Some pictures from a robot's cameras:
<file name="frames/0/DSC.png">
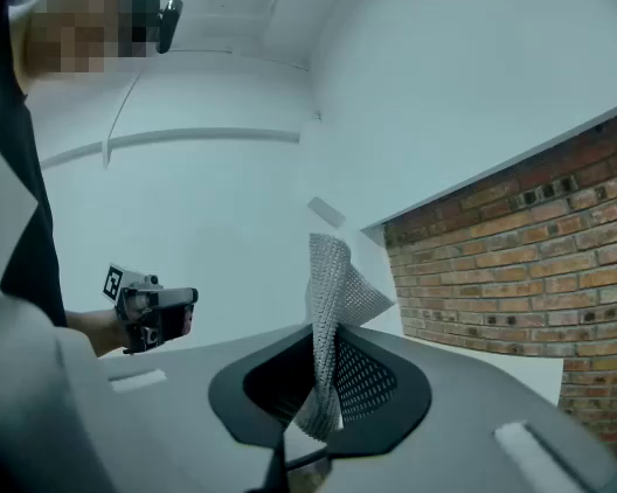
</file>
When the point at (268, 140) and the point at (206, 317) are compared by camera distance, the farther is the point at (268, 140).
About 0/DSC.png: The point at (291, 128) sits 1007 mm from the camera.
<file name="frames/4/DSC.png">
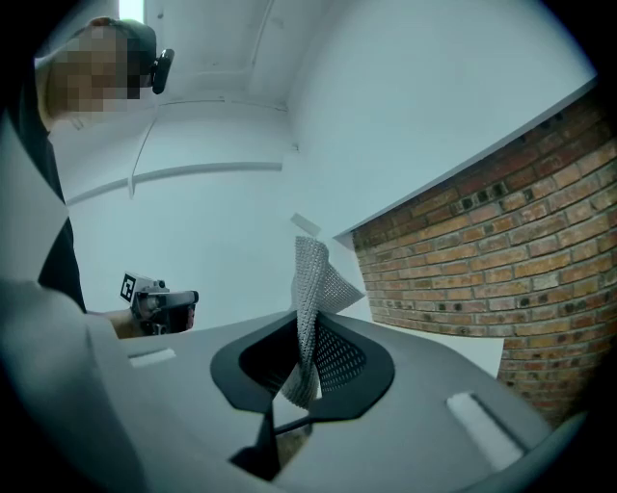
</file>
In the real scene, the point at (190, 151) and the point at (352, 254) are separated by 1490 mm, point to point.
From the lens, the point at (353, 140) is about 656 mm away.
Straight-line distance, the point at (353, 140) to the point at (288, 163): 608 mm.
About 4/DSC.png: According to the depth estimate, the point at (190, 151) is 836 mm from the camera.
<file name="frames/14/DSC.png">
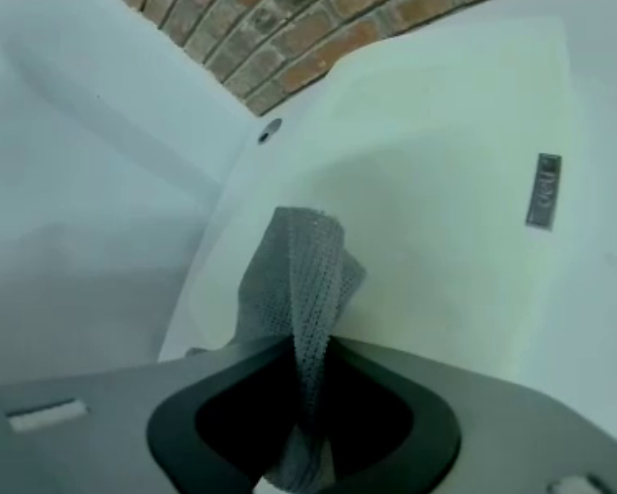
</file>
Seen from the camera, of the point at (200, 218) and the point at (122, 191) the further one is the point at (200, 218).
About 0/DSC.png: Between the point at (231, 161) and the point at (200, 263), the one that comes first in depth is the point at (200, 263).
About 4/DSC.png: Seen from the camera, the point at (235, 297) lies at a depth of 771 mm.
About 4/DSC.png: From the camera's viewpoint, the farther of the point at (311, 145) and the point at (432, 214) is the point at (311, 145).
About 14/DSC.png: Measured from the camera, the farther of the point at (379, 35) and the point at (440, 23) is the point at (379, 35).
